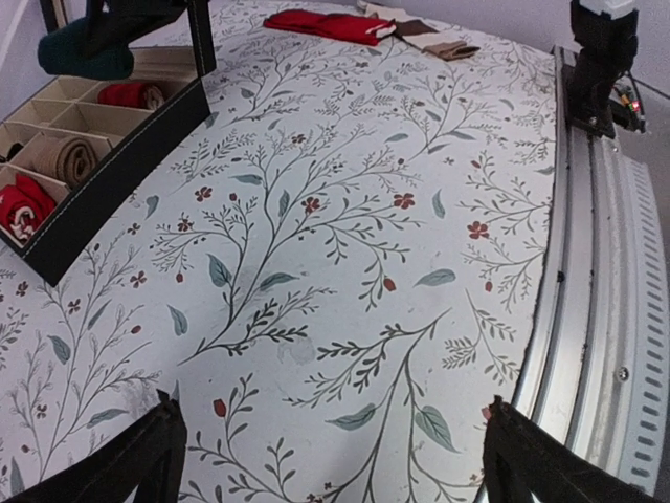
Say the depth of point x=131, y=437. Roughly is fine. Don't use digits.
sixty-nine millimetres
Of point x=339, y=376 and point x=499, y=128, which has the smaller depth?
point x=339, y=376
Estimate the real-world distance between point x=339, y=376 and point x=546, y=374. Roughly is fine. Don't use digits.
one hundred thirty-three millimetres
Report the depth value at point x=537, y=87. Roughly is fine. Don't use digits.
four hundred millimetres
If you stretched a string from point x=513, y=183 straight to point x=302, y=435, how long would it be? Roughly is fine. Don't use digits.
two hundred sixty-three millimetres
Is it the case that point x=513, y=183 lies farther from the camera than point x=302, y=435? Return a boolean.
true
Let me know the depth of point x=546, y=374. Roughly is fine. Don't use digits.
one hundred eighty-nine millimetres
